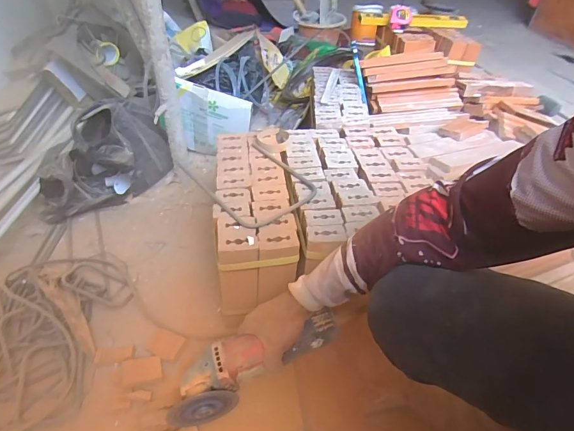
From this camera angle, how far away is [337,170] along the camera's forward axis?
2.328 ft

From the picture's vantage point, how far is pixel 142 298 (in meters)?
0.705

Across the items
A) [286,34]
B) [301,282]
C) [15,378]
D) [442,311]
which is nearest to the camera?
[442,311]

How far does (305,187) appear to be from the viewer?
2.170 feet

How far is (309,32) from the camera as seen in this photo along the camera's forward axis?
5.374 feet

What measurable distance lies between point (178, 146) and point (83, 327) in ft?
1.633

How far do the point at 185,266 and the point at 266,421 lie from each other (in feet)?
1.211

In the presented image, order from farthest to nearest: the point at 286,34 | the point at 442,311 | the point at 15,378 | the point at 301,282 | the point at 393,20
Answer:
1. the point at 286,34
2. the point at 393,20
3. the point at 15,378
4. the point at 301,282
5. the point at 442,311

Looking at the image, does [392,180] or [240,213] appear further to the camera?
[392,180]

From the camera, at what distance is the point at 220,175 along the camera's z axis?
67.4cm

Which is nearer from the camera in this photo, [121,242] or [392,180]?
[392,180]

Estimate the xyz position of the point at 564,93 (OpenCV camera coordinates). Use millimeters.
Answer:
(1326, -585, 1730)

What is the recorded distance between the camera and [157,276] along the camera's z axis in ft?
2.519

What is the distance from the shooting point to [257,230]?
57.7cm

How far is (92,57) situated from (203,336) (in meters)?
0.972

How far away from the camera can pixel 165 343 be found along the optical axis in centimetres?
64.9

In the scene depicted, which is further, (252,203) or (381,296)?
(252,203)

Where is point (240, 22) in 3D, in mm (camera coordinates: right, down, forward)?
(-260, -1082, 1987)

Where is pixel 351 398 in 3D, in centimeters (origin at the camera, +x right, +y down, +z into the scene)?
(10.8, 30.8, 61.0)

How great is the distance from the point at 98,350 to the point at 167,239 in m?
0.285

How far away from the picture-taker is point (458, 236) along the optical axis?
40.6 centimetres

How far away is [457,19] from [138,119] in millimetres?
1314

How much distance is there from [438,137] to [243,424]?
2.489 ft
